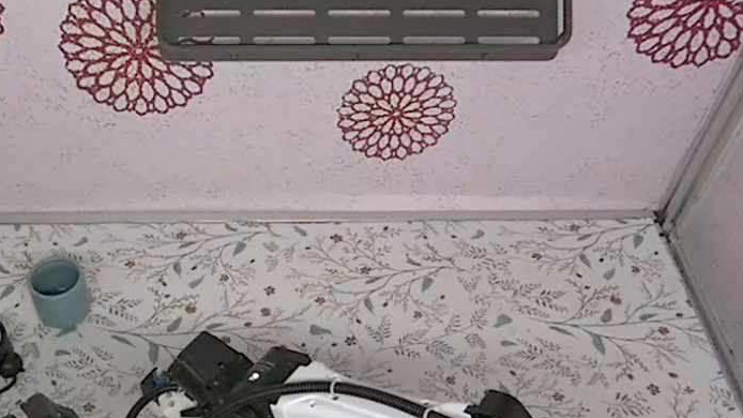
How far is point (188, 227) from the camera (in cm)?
123.6
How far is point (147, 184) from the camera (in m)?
1.240
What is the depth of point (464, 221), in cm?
124.1
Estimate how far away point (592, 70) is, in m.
1.094
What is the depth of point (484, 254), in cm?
119.8
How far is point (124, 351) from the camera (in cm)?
108.1
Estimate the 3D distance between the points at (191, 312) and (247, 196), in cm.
23.8
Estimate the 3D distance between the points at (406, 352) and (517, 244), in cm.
28.0
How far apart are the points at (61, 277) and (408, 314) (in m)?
0.484
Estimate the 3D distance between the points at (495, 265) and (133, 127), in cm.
57.1
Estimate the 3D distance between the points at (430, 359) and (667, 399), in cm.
30.5
